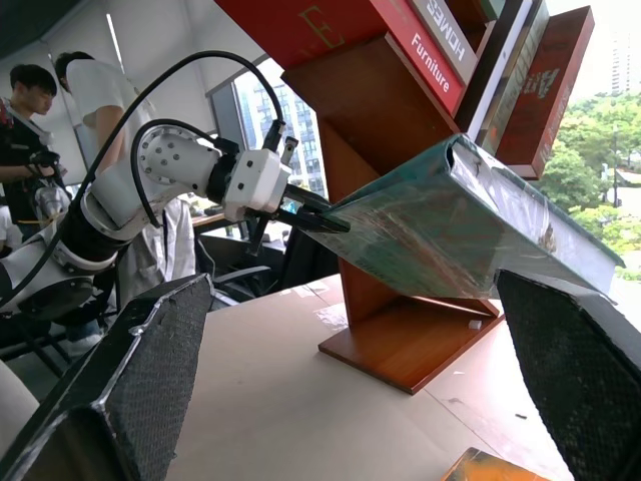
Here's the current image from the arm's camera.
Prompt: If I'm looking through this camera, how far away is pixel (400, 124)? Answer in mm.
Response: 406 mm

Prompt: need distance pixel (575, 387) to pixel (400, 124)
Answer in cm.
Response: 36.8 cm

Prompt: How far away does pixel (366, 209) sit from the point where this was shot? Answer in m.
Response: 0.298 m

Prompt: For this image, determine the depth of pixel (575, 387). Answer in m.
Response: 0.071 m

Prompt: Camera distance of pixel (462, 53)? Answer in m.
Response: 0.368 m

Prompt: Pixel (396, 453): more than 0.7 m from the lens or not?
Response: no

